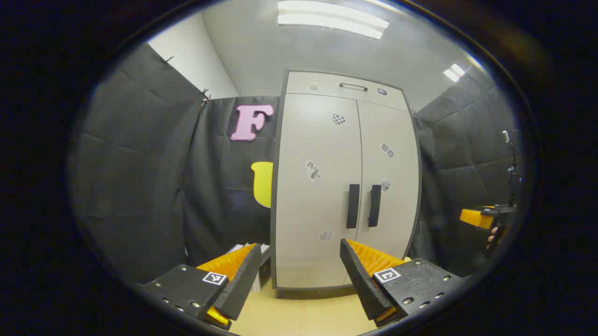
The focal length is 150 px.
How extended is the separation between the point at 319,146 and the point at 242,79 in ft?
8.17

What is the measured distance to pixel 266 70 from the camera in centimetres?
181.8

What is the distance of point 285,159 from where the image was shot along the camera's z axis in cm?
44.4

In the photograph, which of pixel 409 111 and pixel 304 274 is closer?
pixel 304 274

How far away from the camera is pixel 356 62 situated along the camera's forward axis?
149.8 cm

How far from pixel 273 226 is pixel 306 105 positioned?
46.3 cm

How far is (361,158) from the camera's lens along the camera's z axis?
44.9 centimetres

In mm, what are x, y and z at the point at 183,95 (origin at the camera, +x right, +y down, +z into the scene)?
(-838, -611, 709)

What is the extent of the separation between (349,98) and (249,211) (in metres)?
0.88

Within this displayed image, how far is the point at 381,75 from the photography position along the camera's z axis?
1.64 metres

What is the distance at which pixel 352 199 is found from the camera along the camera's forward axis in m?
0.40

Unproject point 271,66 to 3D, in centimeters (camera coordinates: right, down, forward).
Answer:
(-40.6, -179.2, 173.7)

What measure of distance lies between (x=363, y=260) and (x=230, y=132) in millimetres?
1087

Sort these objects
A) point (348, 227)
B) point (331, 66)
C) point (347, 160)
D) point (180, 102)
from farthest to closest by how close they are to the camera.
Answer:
point (331, 66) → point (180, 102) → point (347, 160) → point (348, 227)

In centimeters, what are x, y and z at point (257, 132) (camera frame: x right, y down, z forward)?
(-28.8, -29.4, 98.9)

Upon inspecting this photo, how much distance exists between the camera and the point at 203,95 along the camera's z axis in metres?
0.95

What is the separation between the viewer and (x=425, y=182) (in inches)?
26.72

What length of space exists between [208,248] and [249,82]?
2717 mm

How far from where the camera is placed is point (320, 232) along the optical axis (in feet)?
1.38

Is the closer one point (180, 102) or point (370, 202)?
point (370, 202)

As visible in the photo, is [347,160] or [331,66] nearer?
[347,160]

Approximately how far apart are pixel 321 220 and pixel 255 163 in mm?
663

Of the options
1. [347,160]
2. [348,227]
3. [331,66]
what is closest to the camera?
[348,227]
